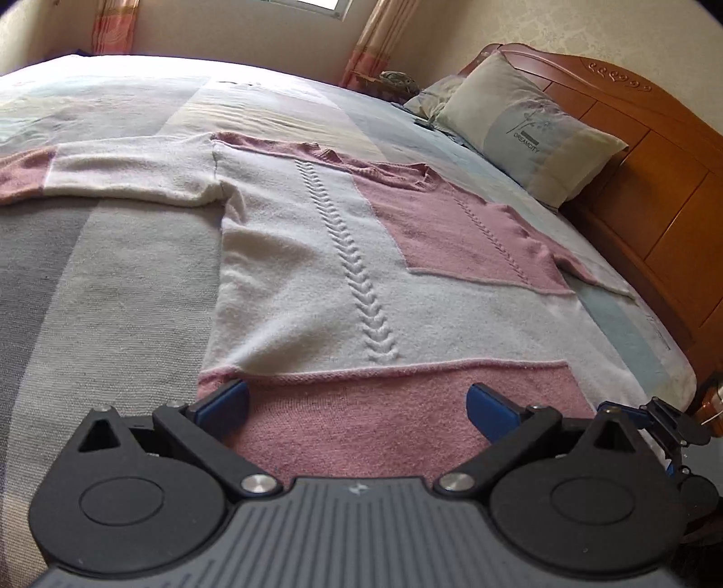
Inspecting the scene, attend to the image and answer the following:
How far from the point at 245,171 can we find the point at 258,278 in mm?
174

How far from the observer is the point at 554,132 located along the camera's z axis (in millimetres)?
746

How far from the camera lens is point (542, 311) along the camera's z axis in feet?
1.09

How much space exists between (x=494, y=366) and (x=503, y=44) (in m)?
1.64

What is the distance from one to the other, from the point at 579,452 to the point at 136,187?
321 millimetres

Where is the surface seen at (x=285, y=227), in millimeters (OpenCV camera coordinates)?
(-62, -65, 277)

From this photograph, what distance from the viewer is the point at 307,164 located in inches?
15.89

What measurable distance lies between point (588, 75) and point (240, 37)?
211.1 centimetres

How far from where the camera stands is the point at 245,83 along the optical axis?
710 mm

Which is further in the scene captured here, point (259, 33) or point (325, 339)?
point (259, 33)

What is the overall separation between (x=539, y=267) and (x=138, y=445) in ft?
1.54

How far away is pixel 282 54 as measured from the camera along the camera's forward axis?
185.4cm

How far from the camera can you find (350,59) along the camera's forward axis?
6.440ft

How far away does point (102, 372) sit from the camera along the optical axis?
0.13 meters

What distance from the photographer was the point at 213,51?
1.65 m

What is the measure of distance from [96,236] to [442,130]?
1.11 meters

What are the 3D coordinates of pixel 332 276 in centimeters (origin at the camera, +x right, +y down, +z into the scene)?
(-2.0, -2.1, 25.4)

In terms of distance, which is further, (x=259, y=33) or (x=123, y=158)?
(x=259, y=33)

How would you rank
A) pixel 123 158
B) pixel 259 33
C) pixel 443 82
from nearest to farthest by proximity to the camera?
1. pixel 123 158
2. pixel 443 82
3. pixel 259 33

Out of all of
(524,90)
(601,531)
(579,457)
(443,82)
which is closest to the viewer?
(601,531)

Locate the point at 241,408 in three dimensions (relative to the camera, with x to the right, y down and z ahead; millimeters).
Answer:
(-49, 44, 132)

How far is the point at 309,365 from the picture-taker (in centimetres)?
18.6

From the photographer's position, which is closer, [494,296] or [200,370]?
[200,370]
